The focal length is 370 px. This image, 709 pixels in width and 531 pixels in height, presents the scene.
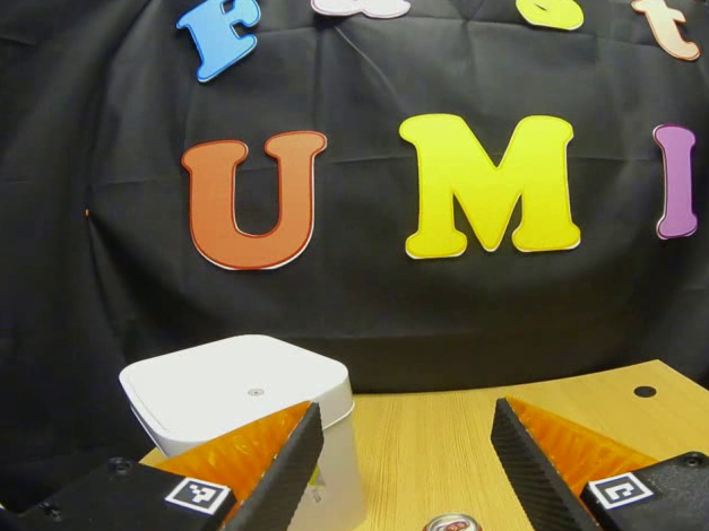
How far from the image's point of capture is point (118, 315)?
0.72 m

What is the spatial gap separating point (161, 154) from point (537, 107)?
805 mm

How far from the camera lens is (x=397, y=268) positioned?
64.3 cm

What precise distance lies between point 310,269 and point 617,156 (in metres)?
0.67

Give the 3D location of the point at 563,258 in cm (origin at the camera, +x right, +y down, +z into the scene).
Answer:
(38.9, -1.4, 59.5)

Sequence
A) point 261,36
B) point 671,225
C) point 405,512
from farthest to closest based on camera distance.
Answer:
1. point 261,36
2. point 671,225
3. point 405,512

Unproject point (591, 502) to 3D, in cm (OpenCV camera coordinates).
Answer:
(5.4, 6.8, 5.5)

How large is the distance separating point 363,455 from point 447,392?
26.3 centimetres

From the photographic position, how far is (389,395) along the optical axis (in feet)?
2.39

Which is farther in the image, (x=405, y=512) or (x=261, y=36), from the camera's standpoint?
(x=261, y=36)

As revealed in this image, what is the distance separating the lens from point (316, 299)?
0.67 m

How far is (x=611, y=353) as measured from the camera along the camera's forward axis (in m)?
0.63

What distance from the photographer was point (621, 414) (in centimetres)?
49.1

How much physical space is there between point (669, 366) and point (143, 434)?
134.4cm

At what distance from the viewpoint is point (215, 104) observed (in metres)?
0.68

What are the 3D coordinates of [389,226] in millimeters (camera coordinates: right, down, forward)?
(62, -79, 639)

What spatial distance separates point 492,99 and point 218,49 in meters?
0.64

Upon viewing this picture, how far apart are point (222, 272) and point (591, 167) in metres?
0.77

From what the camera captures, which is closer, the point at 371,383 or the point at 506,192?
the point at 506,192

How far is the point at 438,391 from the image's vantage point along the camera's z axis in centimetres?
70.7

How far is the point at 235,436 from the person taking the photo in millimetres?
112

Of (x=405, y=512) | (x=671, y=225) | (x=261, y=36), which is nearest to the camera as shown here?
(x=405, y=512)

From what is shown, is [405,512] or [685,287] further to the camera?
[685,287]
